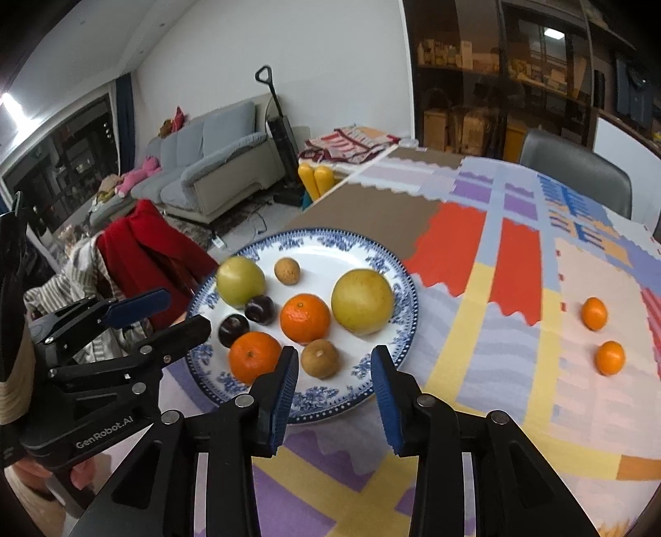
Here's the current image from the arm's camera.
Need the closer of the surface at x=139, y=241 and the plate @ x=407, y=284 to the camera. the plate @ x=407, y=284
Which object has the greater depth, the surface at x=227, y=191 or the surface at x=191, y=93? the surface at x=191, y=93
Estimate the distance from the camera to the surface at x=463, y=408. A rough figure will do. 0.15 m
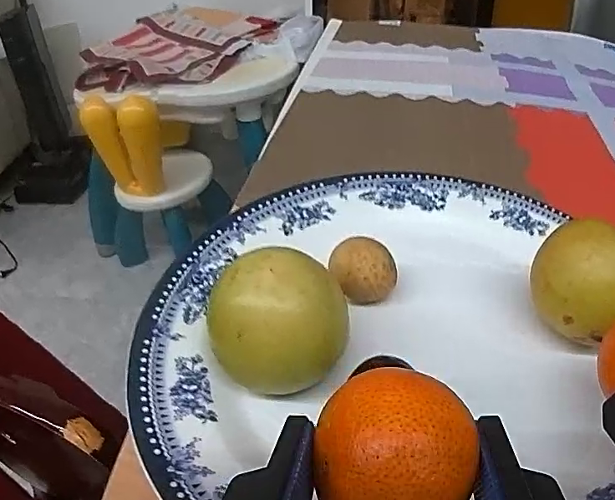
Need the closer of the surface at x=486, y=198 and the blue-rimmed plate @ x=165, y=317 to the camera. the blue-rimmed plate @ x=165, y=317
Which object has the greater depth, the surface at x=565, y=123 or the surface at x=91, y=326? the surface at x=91, y=326
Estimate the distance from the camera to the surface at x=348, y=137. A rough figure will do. 0.33 m
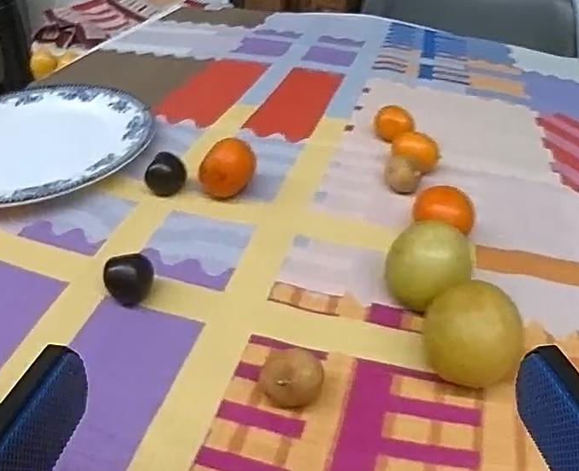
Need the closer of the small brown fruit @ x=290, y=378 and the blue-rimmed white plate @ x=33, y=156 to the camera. the small brown fruit
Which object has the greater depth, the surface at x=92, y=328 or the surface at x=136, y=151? the surface at x=136, y=151
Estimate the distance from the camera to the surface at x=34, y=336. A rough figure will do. 0.25 m
